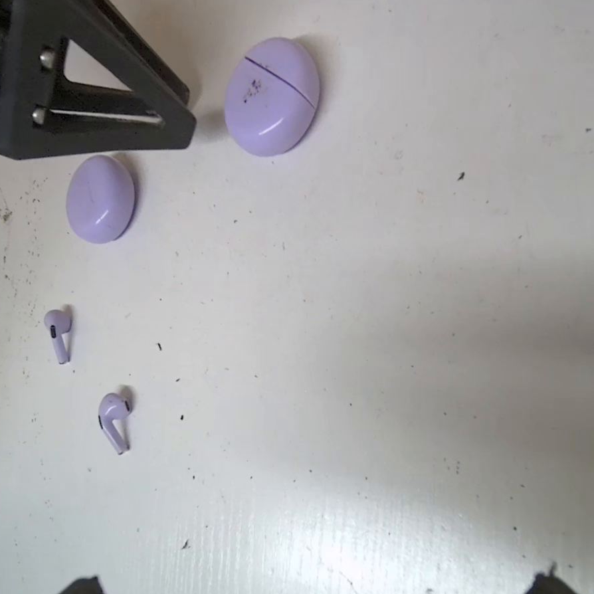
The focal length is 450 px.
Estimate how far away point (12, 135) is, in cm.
18.6
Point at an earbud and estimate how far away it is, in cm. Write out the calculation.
Position in the image: (115, 408)
Edge pixels: (112, 445), (115, 393)
Span in the image = √((115 - 112)² + (445 - 393)²) = 52 px
Physical span ≈ 2.8 cm
Depth = focal length × physical span / span in the image = 450 × 2.8 / 52 = 24.2 cm
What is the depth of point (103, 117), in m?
0.22
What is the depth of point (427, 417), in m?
0.18
